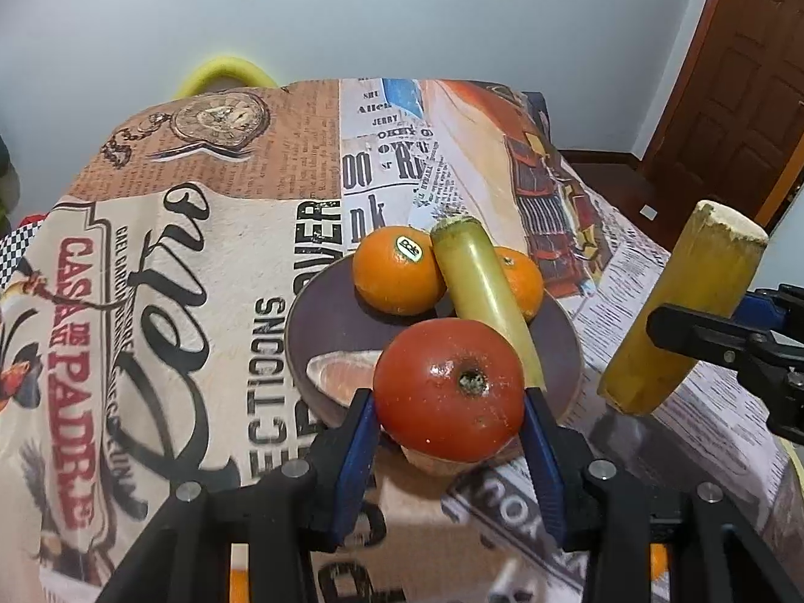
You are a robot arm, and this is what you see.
When painting this scene from back to front, would the tomato at (448, 383) be painted after the peeled pomelo segment at (343, 372)? Answer: yes
If the two were slid sideways, each keeping its distance from the camera, until they overlapped in the picture, which of the tomato at (448, 383) or the peeled pomelo segment at (343, 372) would be on top? Answer: the tomato
